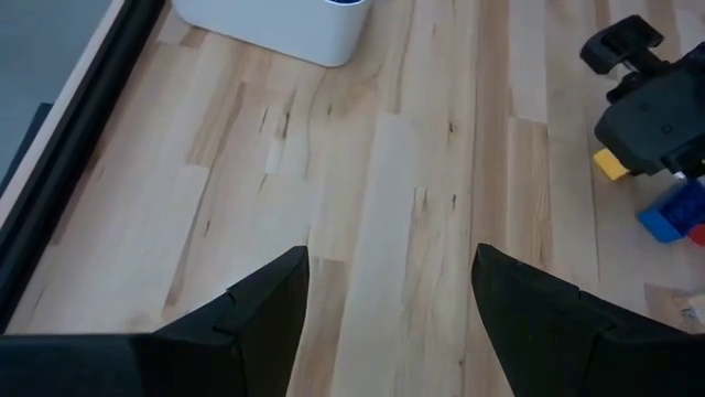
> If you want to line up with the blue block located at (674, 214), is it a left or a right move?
right
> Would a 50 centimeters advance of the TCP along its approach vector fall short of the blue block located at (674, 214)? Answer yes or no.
no
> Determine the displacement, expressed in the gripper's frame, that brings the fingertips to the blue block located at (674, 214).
right by 27.9 centimeters, down by 6.5 centimeters, forward by 20.2 centimeters
